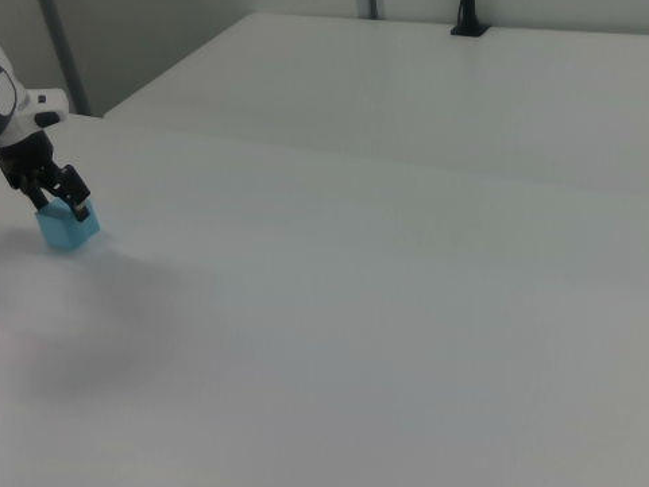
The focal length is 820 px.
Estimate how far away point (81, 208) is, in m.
1.27
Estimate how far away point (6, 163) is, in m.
1.20
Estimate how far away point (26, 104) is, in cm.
116.7
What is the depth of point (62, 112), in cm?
117.7
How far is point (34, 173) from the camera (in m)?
1.24
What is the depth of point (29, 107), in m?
1.17
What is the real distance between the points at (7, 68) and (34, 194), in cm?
25.5
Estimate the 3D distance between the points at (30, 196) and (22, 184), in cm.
3.8
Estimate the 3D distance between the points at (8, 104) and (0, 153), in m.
0.14
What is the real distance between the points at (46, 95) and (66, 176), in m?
0.12
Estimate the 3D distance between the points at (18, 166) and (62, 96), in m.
0.12
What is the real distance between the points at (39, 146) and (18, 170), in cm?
4.8
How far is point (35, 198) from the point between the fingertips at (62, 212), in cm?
4.9
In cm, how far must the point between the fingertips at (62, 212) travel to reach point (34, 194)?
5.3
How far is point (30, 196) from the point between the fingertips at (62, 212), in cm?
5.6
